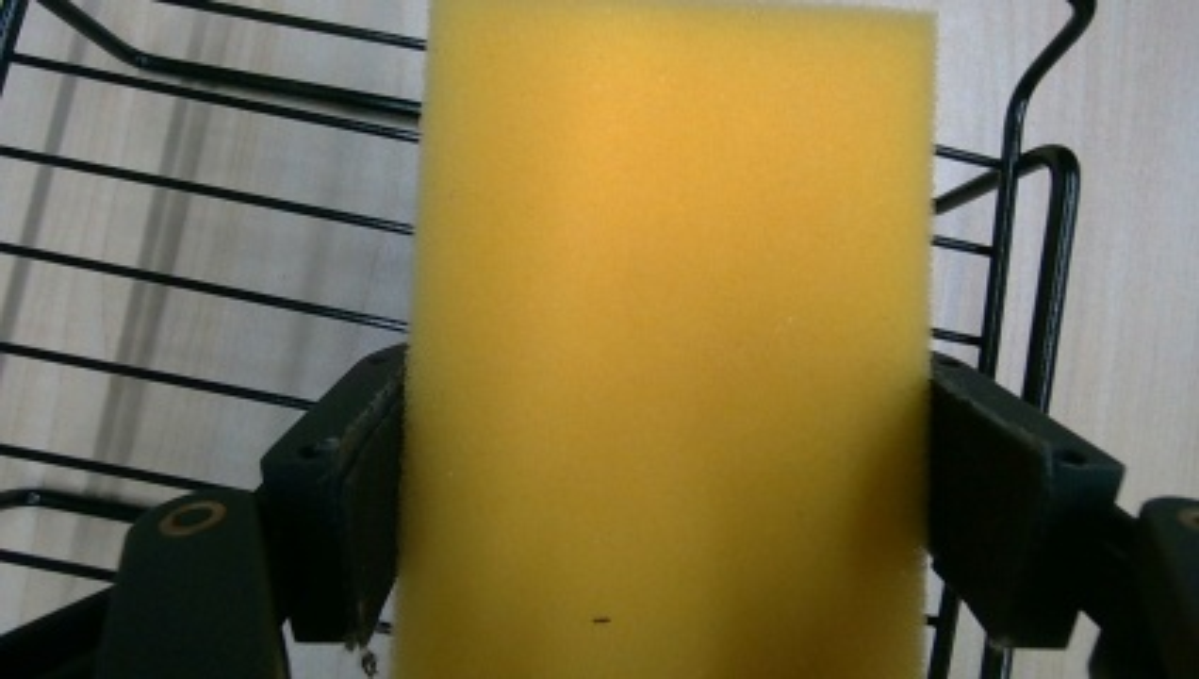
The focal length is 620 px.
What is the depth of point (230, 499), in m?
0.066
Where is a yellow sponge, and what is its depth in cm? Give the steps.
Pixel: (663, 507)
Endpoints: (415, 336), (926, 347)
Apparent size = √((926 - 415)² + (347 - 336)²) = 511 px
Actual size ≈ 6.3 cm
Distance from the camera = focal length × actual size / apparent size = 620 × 6.3 / 511 = 7.6 cm
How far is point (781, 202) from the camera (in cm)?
7.1
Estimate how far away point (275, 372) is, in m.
0.142
